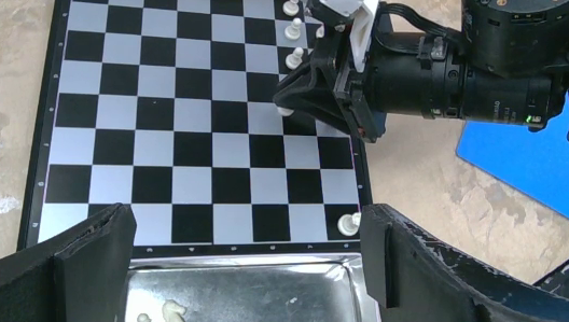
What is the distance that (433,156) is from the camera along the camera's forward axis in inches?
18.38

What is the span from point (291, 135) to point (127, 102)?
0.14 metres

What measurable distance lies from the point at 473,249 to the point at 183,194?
0.896 ft

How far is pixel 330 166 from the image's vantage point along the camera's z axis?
1.364 feet

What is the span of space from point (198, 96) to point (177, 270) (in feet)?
0.49

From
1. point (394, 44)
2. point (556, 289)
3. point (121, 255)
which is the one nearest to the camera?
point (121, 255)

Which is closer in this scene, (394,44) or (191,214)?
(394,44)

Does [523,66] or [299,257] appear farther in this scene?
[299,257]

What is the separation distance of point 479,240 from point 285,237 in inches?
7.69

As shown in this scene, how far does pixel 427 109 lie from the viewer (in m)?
0.30

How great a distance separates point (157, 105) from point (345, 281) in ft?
0.72

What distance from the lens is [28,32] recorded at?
0.41m

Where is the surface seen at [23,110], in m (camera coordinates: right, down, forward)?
(-0.220, -0.043, 0.382)

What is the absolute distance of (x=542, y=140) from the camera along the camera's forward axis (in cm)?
50.3

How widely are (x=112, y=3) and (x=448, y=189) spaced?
0.37m

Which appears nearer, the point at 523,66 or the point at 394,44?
the point at 523,66

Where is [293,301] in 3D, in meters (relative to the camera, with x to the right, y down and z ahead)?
(0.007, 0.113, 0.381)

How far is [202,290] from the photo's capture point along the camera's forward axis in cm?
36.6

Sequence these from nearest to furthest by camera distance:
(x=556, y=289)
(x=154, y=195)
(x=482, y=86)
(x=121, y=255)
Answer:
(x=121, y=255) < (x=482, y=86) < (x=154, y=195) < (x=556, y=289)

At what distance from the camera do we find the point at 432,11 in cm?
53.8

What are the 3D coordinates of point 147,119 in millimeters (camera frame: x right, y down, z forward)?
(-116, -36, 389)

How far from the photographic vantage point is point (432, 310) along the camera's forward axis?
3.62 inches

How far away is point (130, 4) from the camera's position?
0.42m
